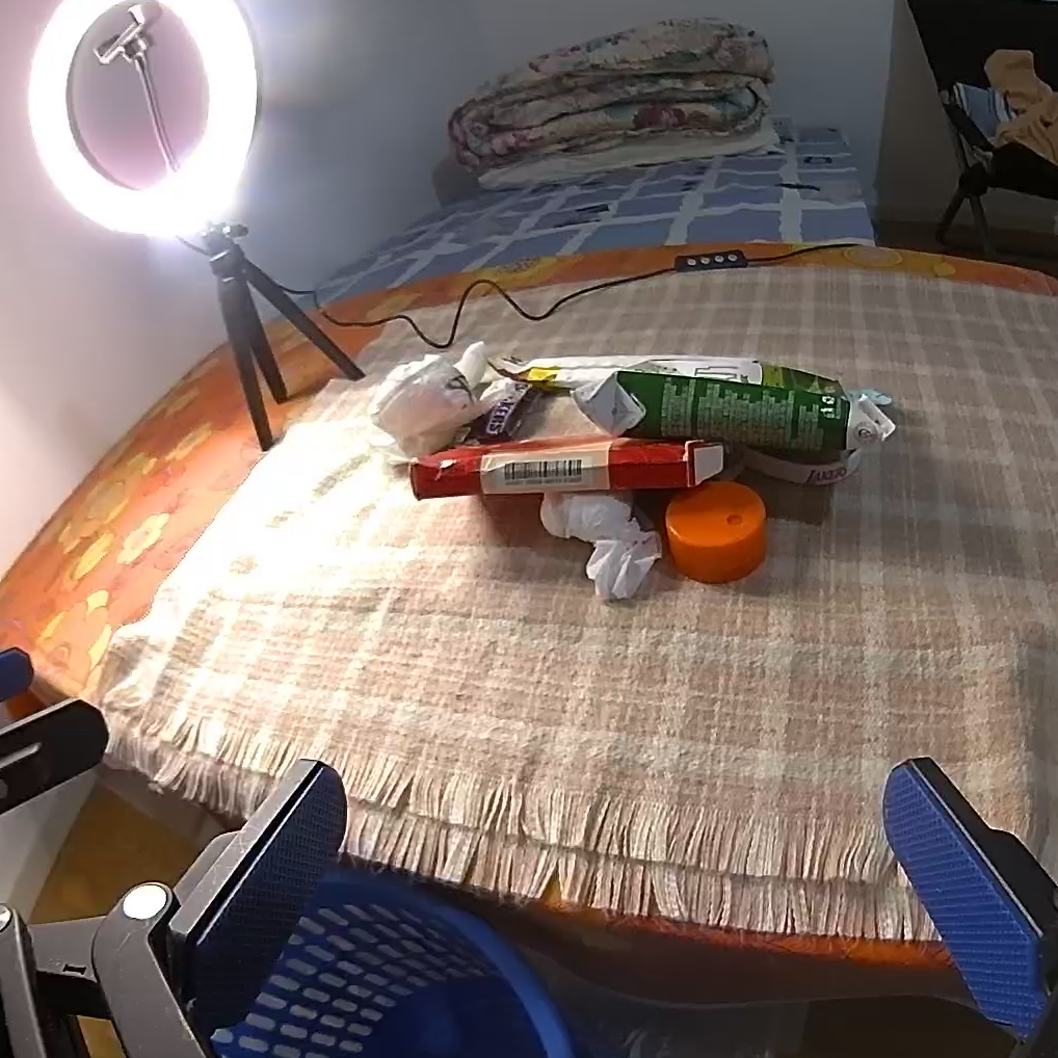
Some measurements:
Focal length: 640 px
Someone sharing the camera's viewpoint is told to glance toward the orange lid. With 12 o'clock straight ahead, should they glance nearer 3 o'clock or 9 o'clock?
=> 3 o'clock
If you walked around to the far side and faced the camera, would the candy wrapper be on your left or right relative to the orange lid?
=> right
